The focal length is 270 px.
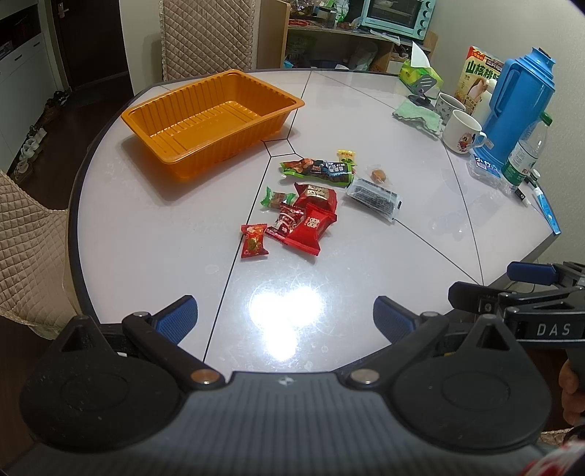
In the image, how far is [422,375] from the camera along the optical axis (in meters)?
0.054

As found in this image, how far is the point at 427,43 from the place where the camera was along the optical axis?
1.129 meters

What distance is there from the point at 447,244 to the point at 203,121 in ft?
1.641

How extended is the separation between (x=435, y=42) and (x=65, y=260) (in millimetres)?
1790

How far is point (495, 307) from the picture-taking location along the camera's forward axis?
0.124 meters

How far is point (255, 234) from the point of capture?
13.09 inches

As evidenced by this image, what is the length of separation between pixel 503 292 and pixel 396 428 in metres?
0.135

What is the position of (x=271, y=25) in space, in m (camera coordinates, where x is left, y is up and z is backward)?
(0.067, 0.973, -1.017)

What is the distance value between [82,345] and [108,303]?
0.844 ft

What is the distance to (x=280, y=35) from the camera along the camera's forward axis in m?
0.958

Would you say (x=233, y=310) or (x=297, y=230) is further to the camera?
(x=297, y=230)

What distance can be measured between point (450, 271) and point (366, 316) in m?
0.165

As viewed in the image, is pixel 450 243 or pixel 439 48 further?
pixel 439 48

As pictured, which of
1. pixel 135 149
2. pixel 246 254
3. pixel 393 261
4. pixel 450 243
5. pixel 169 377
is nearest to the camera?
pixel 169 377

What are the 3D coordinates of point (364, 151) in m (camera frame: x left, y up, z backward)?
(-0.150, 0.153, -0.491)

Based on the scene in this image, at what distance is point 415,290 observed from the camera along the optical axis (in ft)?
1.091

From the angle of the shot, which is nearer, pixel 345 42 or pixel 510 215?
pixel 510 215

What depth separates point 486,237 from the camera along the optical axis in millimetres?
404

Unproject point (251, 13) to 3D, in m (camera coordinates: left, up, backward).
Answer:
(0.157, 0.982, -0.929)

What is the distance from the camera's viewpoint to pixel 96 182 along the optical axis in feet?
1.259

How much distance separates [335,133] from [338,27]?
0.930 m

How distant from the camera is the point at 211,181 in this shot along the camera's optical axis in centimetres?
40.6

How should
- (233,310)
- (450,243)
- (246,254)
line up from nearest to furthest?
1. (233,310)
2. (246,254)
3. (450,243)
